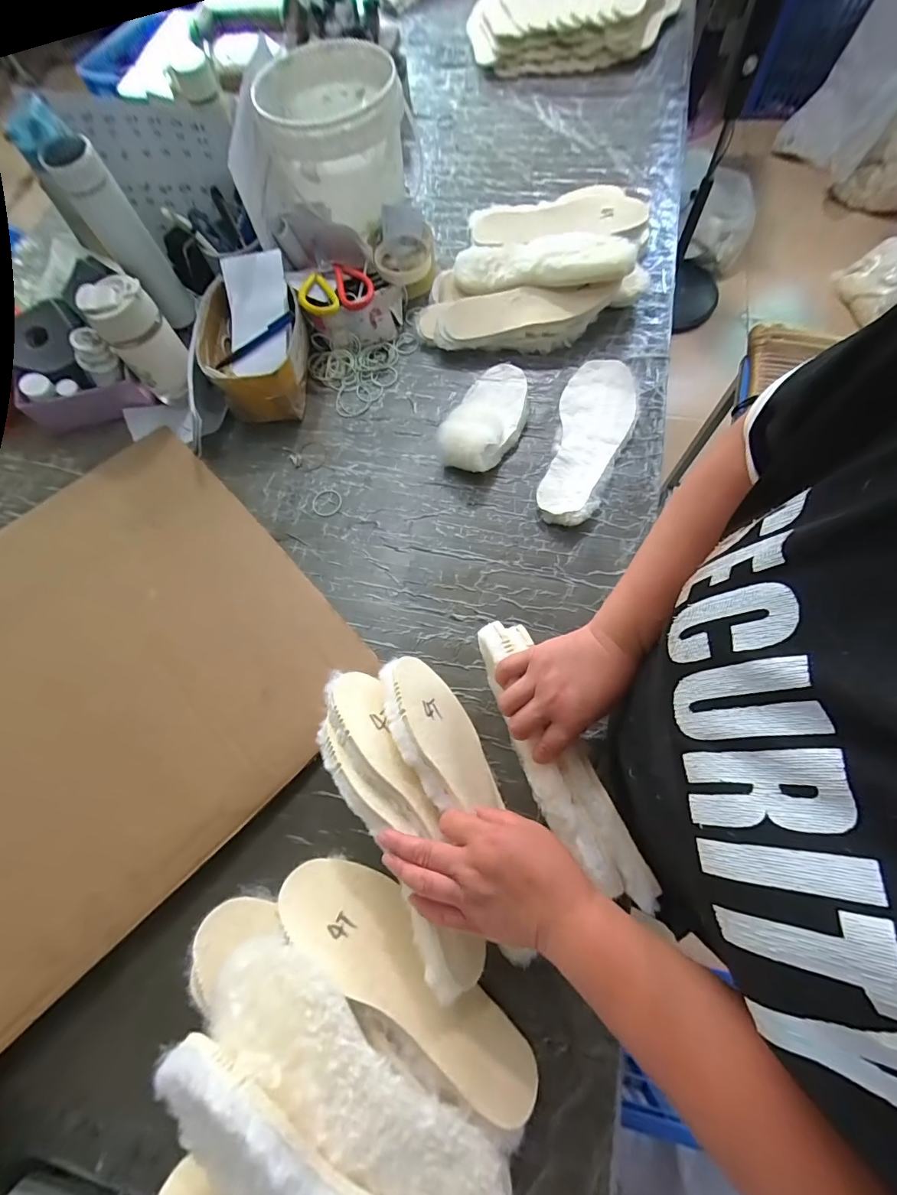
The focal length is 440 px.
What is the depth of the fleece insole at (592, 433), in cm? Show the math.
Edge pixels: (610, 360), (567, 527)
Physical size ≈ 23.4 cm
Size in pixels = √((610 - 567)² + (527 - 360)²) = 172 px
Distance = focal length · physical size / size in pixels = 440 · 23.4 / 172 = 59.9 cm
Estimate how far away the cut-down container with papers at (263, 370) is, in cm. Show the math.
Edge pixels: (242, 253), (260, 423)
Physical size ≈ 25.0 cm
Size in pixels = √((260 - 242)² + (423 - 253)²) = 171 px
Distance = focal length · physical size / size in pixels = 440 · 25.0 / 171 = 64.3 cm
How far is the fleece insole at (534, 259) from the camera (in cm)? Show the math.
Edge pixels: (452, 270), (637, 255)
Physical size ≈ 27.3 cm
Size in pixels = √((637 - 452)² + (270 - 255)²) = 186 px
Distance = focal length · physical size / size in pixels = 440 · 27.3 / 186 = 64.6 cm
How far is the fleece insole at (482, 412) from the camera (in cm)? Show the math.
Edge pixels: (523, 372), (445, 466)
Physical size ≈ 17.0 cm
Size in pixels = √((523 - 445)² + (466 - 372)²) = 122 px
Distance = focal length · physical size / size in pixels = 440 · 17.0 / 122 = 61.3 cm
